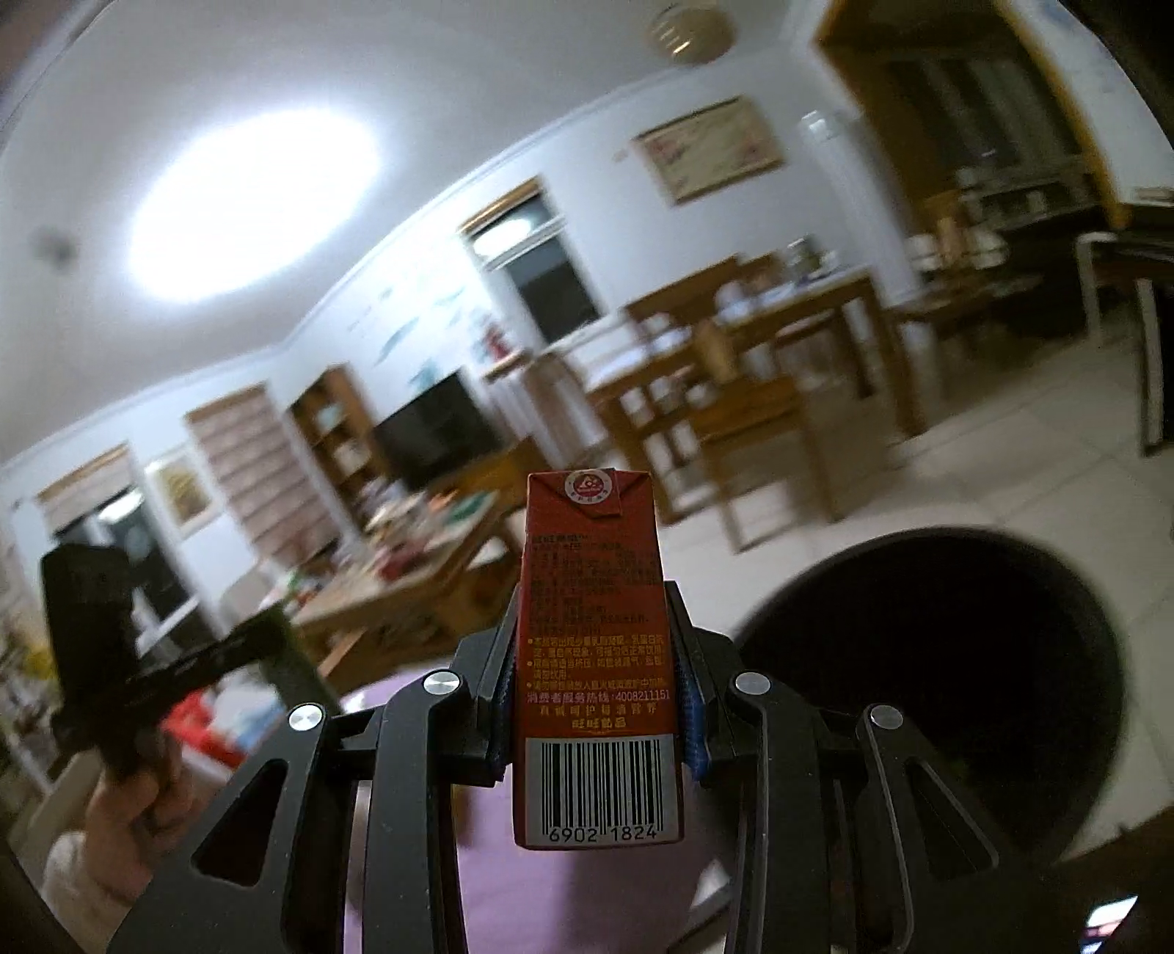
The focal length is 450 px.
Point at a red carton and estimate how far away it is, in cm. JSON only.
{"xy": [596, 776], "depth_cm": 7.9}
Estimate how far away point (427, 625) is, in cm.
227.6
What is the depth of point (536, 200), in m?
3.337
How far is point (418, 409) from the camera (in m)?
3.855
